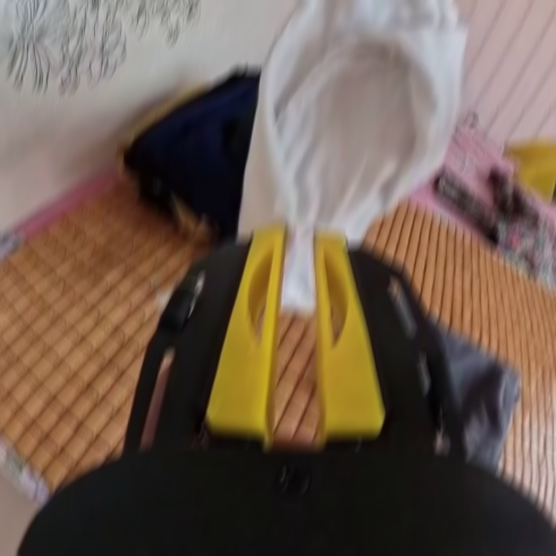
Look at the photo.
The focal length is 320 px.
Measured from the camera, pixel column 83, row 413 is 11.9 inches away.
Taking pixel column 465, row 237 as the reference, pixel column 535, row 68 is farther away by 11.5 inches.
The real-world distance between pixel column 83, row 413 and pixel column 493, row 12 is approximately 73.8 inches.
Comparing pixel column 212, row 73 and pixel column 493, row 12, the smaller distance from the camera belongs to pixel column 212, row 73.
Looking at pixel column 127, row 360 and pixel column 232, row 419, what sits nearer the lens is pixel column 232, row 419.
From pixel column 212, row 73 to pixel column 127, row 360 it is 23.1 inches.
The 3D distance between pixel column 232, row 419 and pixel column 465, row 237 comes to 30.6 inches.
